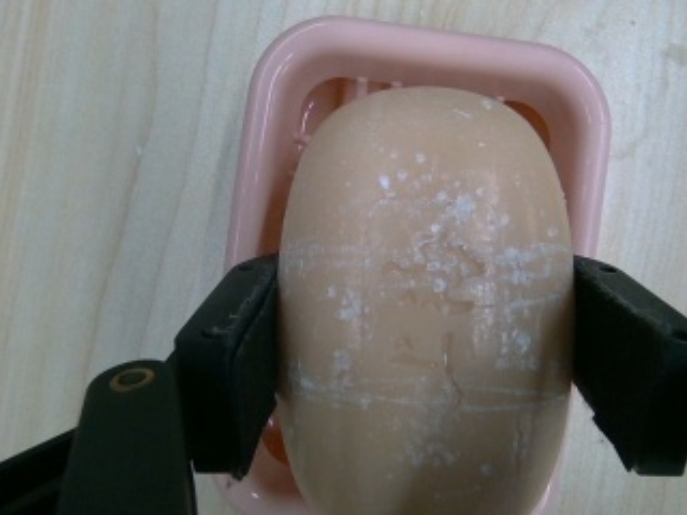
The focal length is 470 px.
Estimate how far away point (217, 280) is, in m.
0.141
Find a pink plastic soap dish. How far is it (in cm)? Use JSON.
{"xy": [340, 59], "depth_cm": 11.3}
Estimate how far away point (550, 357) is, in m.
0.079
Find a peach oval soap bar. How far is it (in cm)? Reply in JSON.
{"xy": [426, 254], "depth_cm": 7.4}
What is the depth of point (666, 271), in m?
0.141
